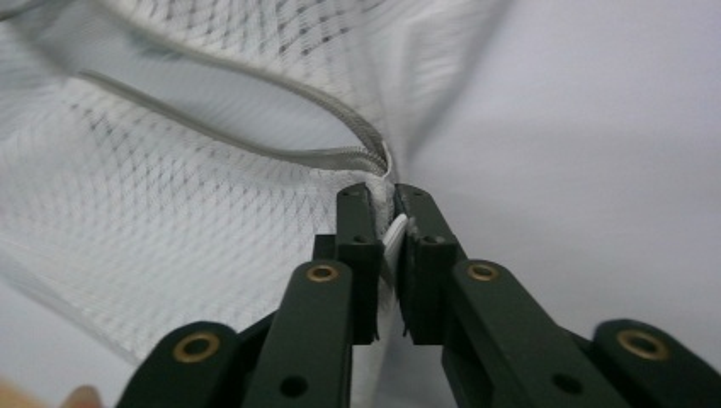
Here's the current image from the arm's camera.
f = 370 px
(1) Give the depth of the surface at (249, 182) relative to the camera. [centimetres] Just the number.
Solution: 16
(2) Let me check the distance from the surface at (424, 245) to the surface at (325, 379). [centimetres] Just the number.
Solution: 4
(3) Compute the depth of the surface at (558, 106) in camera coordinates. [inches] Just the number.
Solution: 6
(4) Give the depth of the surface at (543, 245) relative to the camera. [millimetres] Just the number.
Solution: 143
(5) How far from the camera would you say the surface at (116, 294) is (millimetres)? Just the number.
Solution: 176
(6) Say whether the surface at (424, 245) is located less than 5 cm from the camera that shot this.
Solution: nope
